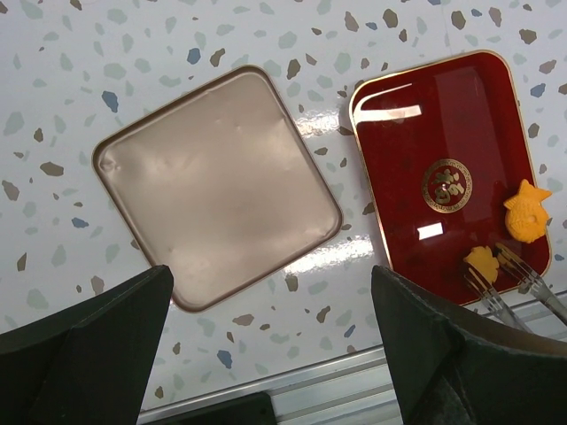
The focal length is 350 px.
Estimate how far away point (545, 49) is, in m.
0.356
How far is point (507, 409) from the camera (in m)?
0.060
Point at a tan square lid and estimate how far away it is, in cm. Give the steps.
Location: (217, 188)
Edge pixels: (171, 104), (265, 276)
Size in the image = √((265 − 171)² + (276 − 104)²) = 196 px
Real size ≈ 18.8 cm
Distance = focal length × real size ÷ size in the image = 350 × 18.8 ÷ 196 = 33.6 cm
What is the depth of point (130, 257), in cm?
33.2
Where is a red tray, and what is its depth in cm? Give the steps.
Location: (439, 123)
Edge pixels: (375, 203), (530, 161)
Size in the image = √((530 − 375)² + (203 − 161)²) = 161 px
Real size ≈ 16.0 cm
Distance = focal length × real size ÷ size in the image = 350 × 16.0 ÷ 161 = 34.8 cm
